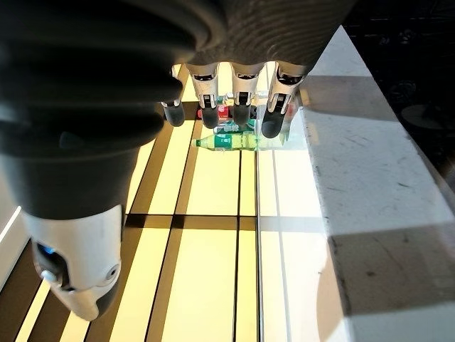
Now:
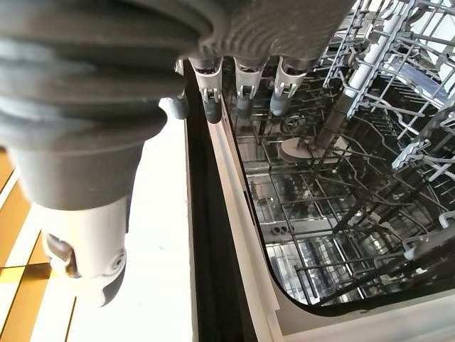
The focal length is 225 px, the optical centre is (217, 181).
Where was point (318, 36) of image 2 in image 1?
on the gripper
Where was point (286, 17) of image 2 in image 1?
moved
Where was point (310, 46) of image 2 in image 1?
on the gripper
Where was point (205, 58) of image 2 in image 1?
on the gripper
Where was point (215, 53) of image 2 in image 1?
on the gripper
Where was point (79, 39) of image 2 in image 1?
on the gripper
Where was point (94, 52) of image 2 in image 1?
on the gripper
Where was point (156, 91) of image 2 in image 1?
on the gripper
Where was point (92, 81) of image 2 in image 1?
on the gripper
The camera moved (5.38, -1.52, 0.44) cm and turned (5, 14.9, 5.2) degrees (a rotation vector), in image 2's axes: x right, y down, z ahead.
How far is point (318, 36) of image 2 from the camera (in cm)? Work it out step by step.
Same point in image 1: it moves with the camera, so can't triangulate
Depth ≈ 7.7 cm
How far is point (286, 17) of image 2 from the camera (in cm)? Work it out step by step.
Same point in image 1: it moved, so can't triangulate
Depth ≈ 6.9 cm
